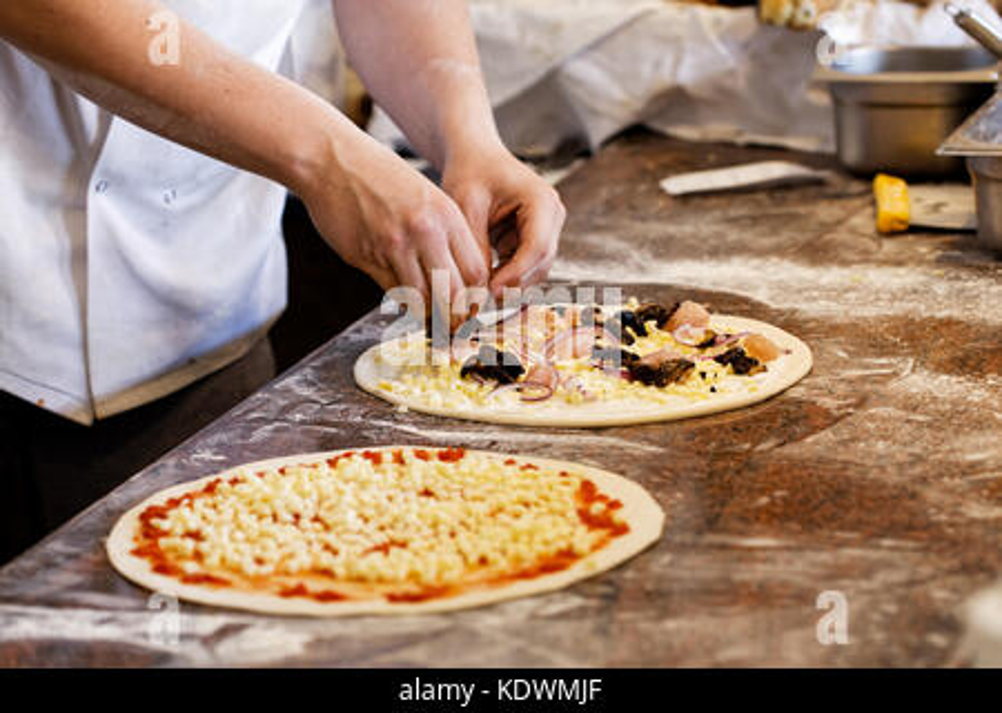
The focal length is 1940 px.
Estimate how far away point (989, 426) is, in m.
1.210
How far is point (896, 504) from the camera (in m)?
1.112
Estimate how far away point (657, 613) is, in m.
1.009
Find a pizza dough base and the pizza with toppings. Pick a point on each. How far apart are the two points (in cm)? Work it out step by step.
Pizza dough base: pixel (517, 589), depth ≈ 103.2 cm
Pizza with toppings: pixel (384, 531), depth ≈ 110.0 cm
Offset across the image ≈ 7.9 cm
Depth offset = 110.0 − 103.2 = 6.8 cm
Distance = √(offset across the image² + depth offset²) = √(7.9² + 6.8²) = 10.4 cm
